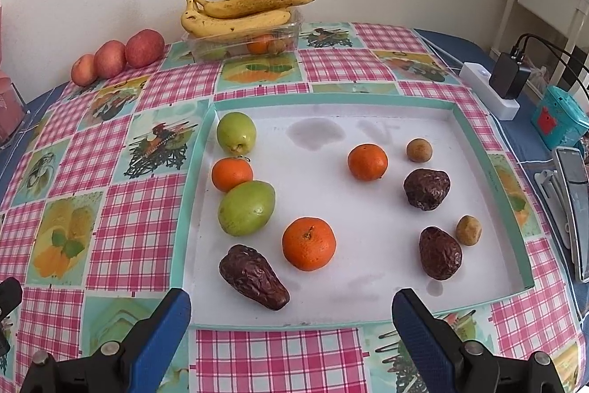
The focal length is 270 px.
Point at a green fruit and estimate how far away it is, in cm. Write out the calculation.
Position in the image: (247, 206)
Opposite edges: (219, 208), (273, 208)
Span in the image = 273 - 219 = 54 px
Actual span ≈ 4.1 cm
Distance from the camera = focal length × actual span / span in the image = 270 × 4.1 / 54 = 20.5 cm
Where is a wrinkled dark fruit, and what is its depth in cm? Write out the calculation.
Position in the image: (245, 267)
Opposite edges: (227, 253), (284, 304)
Span in the image = √((284 - 227)² + (304 - 253)²) = 76 px
Actual span ≈ 5.3 cm
Distance from the camera = focal length × actual span / span in the image = 270 × 5.3 / 76 = 18.8 cm
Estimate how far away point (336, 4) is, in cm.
41.5
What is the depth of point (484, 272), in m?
0.19
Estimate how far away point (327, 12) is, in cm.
42.9
